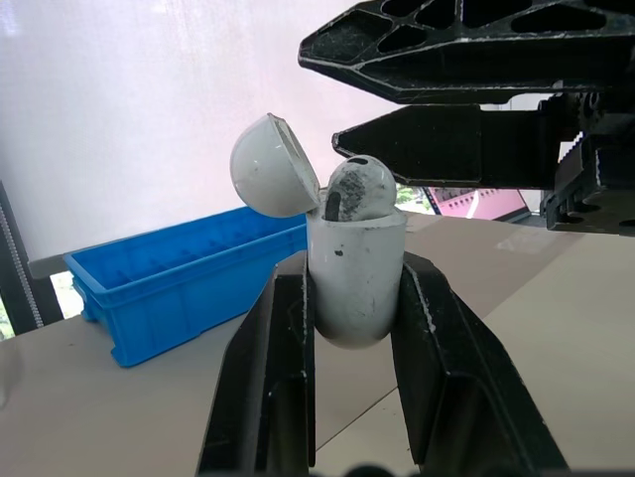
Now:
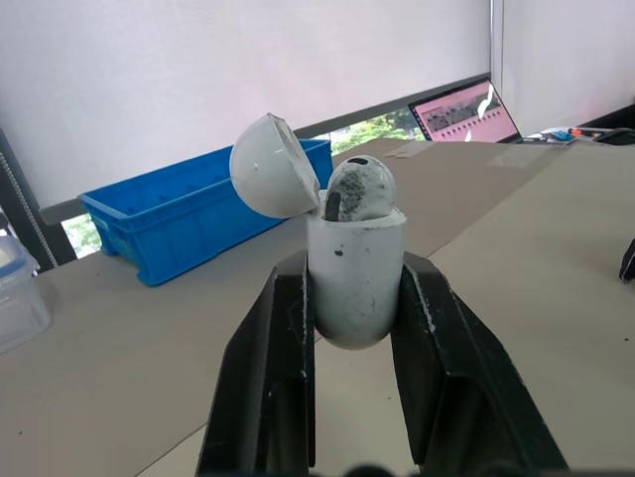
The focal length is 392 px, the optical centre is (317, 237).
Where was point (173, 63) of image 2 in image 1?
[182, 124]
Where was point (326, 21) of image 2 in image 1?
[338, 90]
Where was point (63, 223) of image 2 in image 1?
[53, 277]
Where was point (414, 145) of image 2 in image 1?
[421, 219]
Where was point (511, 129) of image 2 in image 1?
[519, 203]
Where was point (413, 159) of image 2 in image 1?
[420, 234]
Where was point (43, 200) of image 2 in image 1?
[34, 252]
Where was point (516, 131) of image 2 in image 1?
[524, 205]
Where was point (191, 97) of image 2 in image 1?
[198, 158]
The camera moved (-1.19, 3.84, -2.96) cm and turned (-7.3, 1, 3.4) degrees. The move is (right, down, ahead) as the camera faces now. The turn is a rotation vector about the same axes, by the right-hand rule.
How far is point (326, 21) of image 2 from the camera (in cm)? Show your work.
Match in image 1: (338, 90)
Lens distortion: small
With the camera's turn undone = (338, 90) rotated by (7.3, -1, -3.4) degrees = (321, 29)
Disparity in y = 29 - 21 = 8 px, too small to triangulate
Estimated depth ≈ 93.2 cm
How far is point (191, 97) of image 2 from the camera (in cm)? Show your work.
Match in image 1: (198, 158)
Lens distortion: small
With the camera's turn undone = (198, 158) rotated by (7.3, -1, -3.4) degrees = (180, 112)
Disparity in y = 112 - 97 = 15 px
Pixels from centre = 112 - 237 = -125 px
Depth = (focal length * move down - pixels from centre * move ahead) / disparity = (392 * 3.84 - (-125) * (-2.96)) / 15 = (1505.28 - 370) / 15 = 1135.28 / 15 = 75.7 cm
